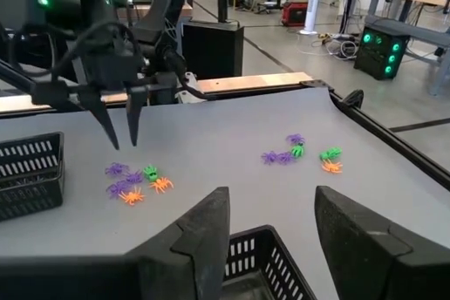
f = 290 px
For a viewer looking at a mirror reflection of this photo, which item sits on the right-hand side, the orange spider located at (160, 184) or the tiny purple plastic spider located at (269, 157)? the orange spider
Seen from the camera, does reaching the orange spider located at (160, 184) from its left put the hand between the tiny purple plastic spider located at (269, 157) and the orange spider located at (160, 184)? no
